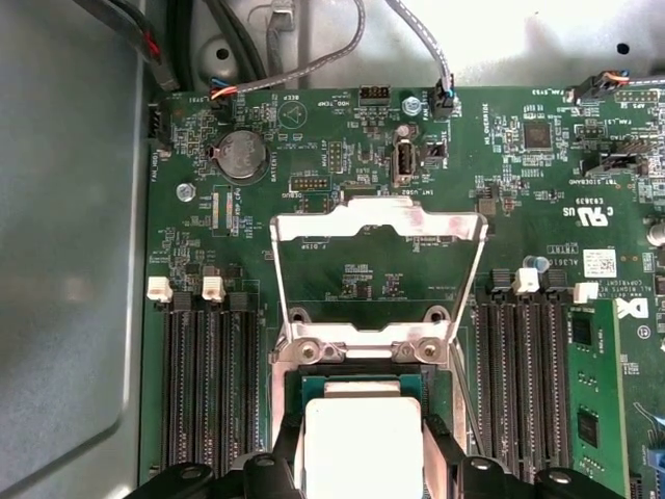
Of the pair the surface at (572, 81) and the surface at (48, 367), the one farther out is the surface at (572, 81).
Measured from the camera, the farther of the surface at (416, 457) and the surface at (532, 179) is the surface at (532, 179).
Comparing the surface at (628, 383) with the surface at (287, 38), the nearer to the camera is the surface at (628, 383).
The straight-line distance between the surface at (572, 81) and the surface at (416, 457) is 17.6 centimeters.
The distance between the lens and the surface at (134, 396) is 16.1 centimeters.
